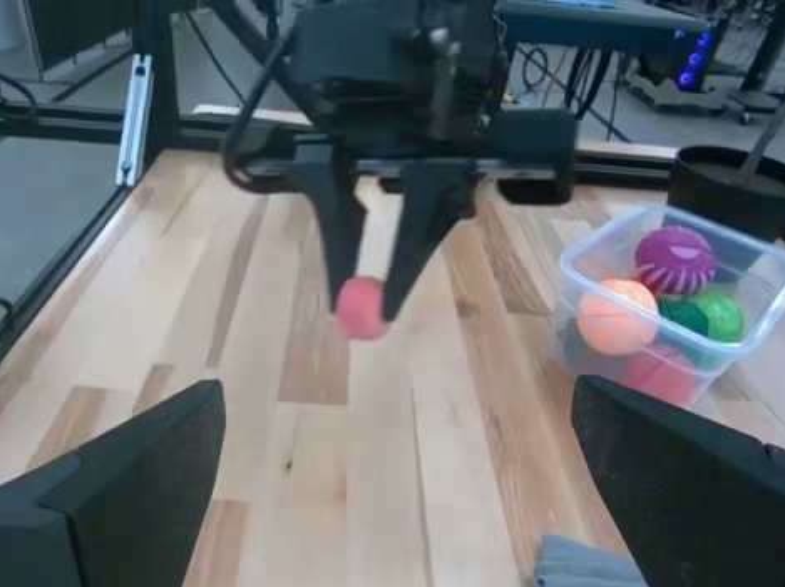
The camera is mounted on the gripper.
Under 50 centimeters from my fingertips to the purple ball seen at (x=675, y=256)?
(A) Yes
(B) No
A

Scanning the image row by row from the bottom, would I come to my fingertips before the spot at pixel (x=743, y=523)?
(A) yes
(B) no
B

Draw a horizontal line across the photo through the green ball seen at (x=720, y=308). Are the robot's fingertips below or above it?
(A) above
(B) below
B

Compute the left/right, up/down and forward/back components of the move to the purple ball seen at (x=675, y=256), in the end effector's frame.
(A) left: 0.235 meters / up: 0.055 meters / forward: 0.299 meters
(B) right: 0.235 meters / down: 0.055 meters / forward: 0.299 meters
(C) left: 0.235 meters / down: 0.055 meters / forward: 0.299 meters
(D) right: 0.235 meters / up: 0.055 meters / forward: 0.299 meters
B

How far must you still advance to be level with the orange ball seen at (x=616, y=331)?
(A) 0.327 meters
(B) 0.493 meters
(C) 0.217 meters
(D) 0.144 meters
C

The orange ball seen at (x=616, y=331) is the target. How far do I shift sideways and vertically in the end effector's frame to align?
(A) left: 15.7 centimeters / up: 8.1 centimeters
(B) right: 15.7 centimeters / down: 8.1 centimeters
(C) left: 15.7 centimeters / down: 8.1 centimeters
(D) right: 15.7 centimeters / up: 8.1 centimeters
B

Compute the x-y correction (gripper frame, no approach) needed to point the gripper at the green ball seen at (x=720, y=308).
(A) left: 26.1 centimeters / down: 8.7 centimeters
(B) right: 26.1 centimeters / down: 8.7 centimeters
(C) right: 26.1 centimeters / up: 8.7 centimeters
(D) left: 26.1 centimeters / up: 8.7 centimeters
B

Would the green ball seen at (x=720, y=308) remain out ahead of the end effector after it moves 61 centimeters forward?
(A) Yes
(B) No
B

